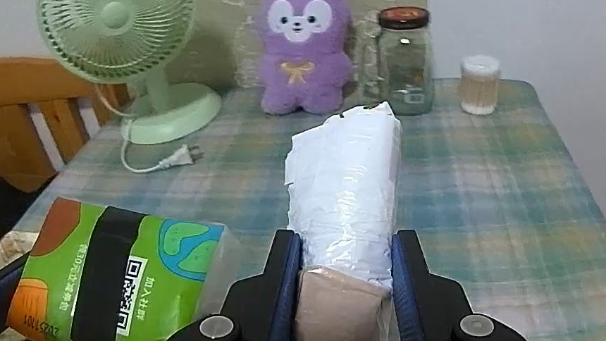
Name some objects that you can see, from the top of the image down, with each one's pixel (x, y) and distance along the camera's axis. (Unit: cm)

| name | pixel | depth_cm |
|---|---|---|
| glass jar | [404, 64] | 57.9 |
| cotton swab container | [478, 86] | 57.8 |
| white plastic bag | [341, 173] | 12.8 |

